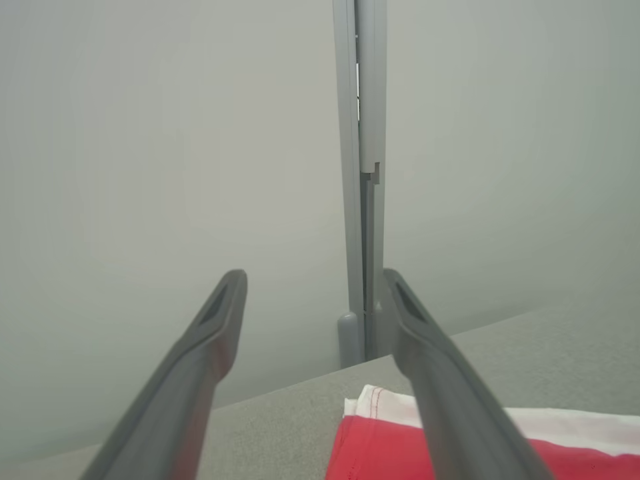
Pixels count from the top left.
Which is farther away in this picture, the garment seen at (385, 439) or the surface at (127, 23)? the surface at (127, 23)
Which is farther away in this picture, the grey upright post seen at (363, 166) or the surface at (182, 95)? the grey upright post seen at (363, 166)
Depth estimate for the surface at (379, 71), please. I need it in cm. 46.3 centimeters
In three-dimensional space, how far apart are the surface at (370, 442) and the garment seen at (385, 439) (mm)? 11 millimeters
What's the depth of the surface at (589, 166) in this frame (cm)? 62.9 centimeters
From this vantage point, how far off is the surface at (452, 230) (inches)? 23.2 inches
